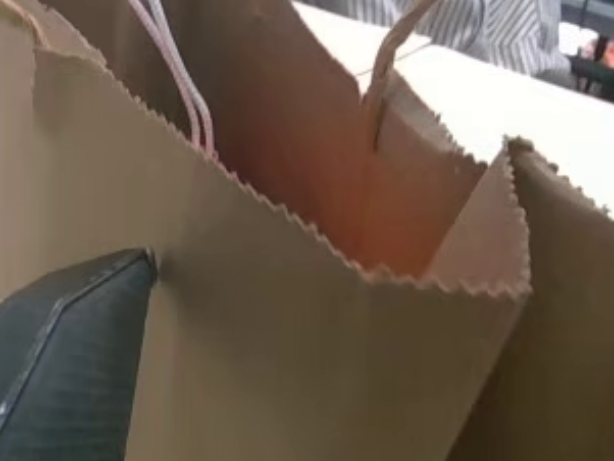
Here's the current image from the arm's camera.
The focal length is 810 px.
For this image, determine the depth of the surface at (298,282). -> 3.4 inches
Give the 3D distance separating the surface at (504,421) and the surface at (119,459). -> 1.7 inches
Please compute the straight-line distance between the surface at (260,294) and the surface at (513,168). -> 1.2 inches
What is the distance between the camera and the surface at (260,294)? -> 3.6 inches
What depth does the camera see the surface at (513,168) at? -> 3.5 inches
